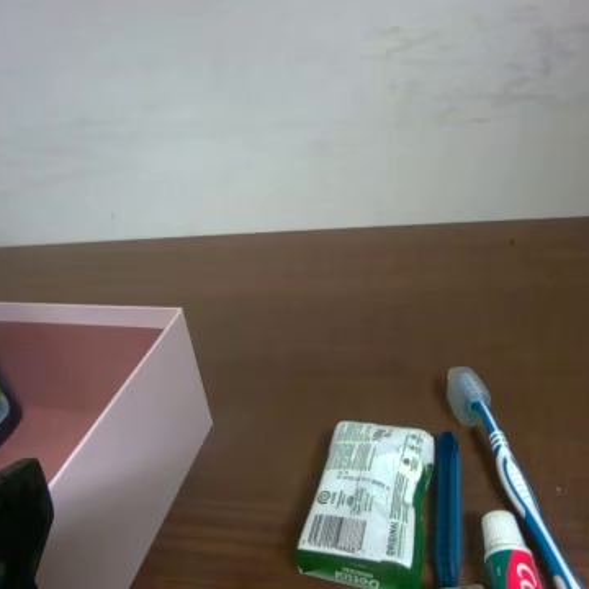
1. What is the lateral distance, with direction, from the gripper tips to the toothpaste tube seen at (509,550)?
0.090 m to the right
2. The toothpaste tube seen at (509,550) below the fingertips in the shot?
Yes
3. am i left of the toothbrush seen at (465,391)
Yes
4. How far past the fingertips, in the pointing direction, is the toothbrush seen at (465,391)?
~0.202 m
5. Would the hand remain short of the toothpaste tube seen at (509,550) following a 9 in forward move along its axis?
No
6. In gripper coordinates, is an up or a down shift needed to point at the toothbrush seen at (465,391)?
Down
